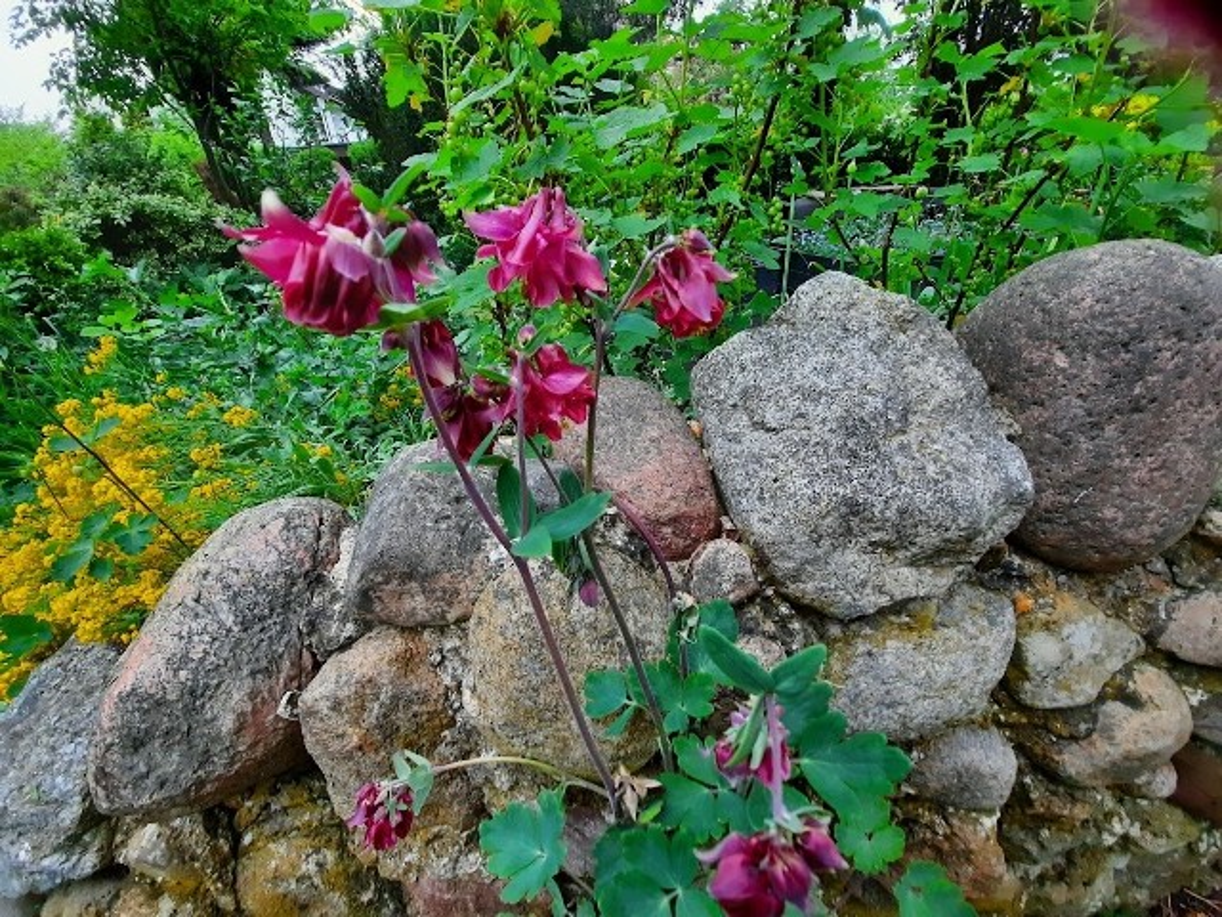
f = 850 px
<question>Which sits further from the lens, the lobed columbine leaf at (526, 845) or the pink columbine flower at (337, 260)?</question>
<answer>the lobed columbine leaf</answer>
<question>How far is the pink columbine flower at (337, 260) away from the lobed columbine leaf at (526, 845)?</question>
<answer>28.3cm</answer>
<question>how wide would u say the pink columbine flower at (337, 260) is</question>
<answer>4.7cm</answer>
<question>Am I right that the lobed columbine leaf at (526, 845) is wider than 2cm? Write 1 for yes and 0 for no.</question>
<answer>1</answer>
